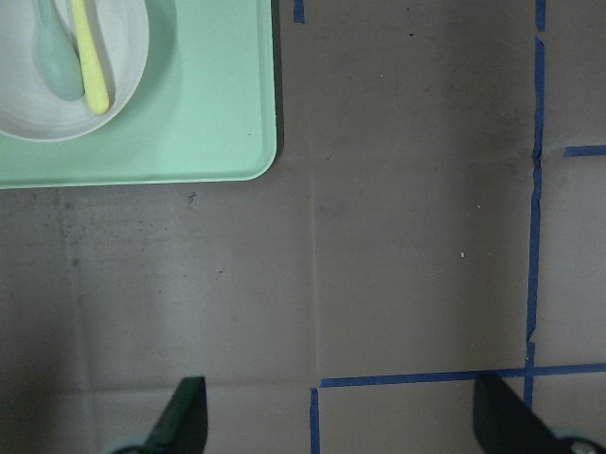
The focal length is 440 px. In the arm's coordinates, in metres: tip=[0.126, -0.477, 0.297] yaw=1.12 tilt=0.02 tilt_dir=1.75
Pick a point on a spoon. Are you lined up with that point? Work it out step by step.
Spoon: pixel (60, 63)
Where the gripper would land: (314, 259)
Gap right in the picture ≈ -0.242 m
Gap up in the picture ≈ 0.197 m
Picture right, in the arm's axes = (cos(yaw), sin(yaw)) = (cos(1.12), sin(1.12)) = (0.436, 0.900)
Picture up, in the arm's axes = (-sin(yaw), cos(yaw)) = (-0.900, 0.436)
Move = gap right × picture right + gap up × picture up = -0.242 × (0.436, 0.900) + 0.197 × (-0.900, 0.436) = (-0.283, -0.132) m
Target = tip + move = (0.126, -0.477) + (-0.283, -0.132) = (-0.157, -0.609) m
Length of the move = √((-0.283)² + (-0.132)²) = 0.312 m
Lined up (within 0.02 m)? 0.312 ≥ 0.02, so no
